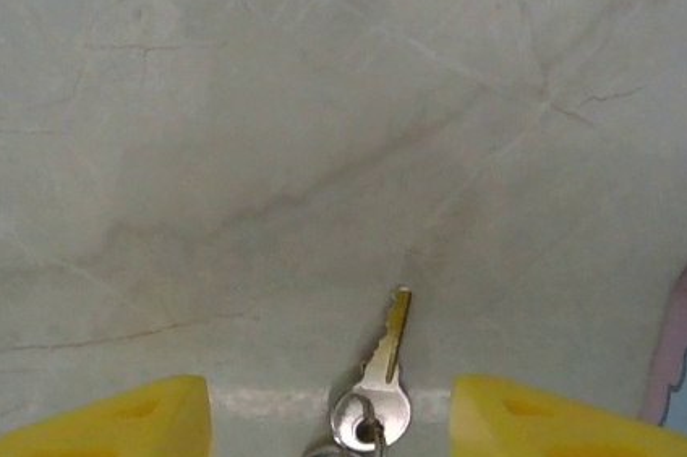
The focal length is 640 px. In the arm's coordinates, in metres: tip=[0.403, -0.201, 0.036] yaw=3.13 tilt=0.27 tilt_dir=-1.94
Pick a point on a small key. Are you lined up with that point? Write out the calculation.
Small key: pixel (378, 384)
Where the gripper would land: (320, 358)
Gap right in the image ≈ 0.010 m
Gap up in the image ≈ -0.006 m
Image right, in the arm's axes = (cos(yaw), sin(yaw)) = (cos(3.13), sin(3.13)) = (-1.000, 0.012)
Image up, in the arm's axes = (-sin(yaw), cos(yaw)) = (-0.012, -1.000)
Move = gap right × image right + gap up × image up = 0.010 × (-1.000, 0.012) + (-0.006) × (-0.012, -1.000) = (-0.010, 0.006) m
Target = tip + move = (0.403, -0.201) + (-0.010, 0.006) = (0.393, -0.195) m
Length of the move = √((-0.010)² + 0.006²) = 0.012 m
Lined up (within 0.02 m)? 0.012 < 0.02, so yes
